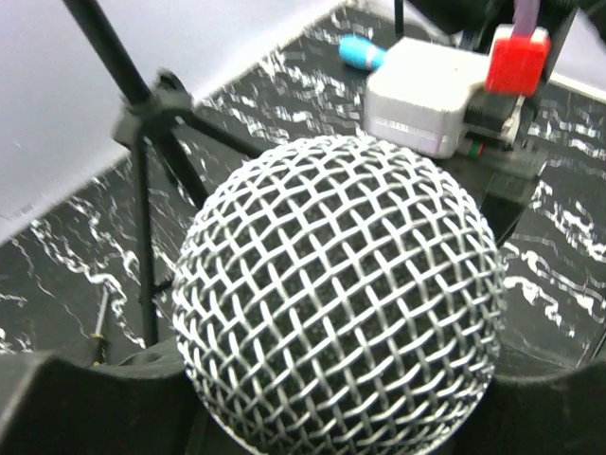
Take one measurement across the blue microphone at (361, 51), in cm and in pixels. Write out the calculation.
Physical size ~ 5.4 cm
Edge pixels: (356, 67), (366, 38)
Size in pixels = sqrt((366 - 356)**2 + (67 - 38)**2) = 31 px
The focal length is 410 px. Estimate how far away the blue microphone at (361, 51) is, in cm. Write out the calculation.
Distance = focal length * physical size / size in pixels = 410 * 5.4 / 31 = 71.4 cm
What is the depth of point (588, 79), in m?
0.707
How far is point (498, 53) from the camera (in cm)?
15.0
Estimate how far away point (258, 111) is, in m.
0.712
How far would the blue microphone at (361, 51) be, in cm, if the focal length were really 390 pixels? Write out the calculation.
Distance = focal length * physical size / size in pixels = 390 * 5.4 / 31 = 67.9 cm
